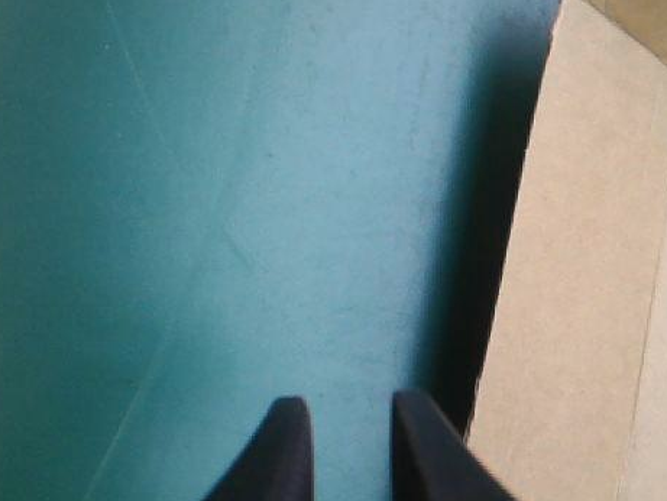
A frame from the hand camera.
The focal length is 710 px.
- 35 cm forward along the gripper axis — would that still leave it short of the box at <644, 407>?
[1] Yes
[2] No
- [2] No
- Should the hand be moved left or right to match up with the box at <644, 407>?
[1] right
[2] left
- [1] right
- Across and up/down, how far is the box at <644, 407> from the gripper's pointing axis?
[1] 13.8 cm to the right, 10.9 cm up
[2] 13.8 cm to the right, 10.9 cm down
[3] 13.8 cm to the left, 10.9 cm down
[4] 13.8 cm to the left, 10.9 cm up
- [2] 13.8 cm to the right, 10.9 cm down
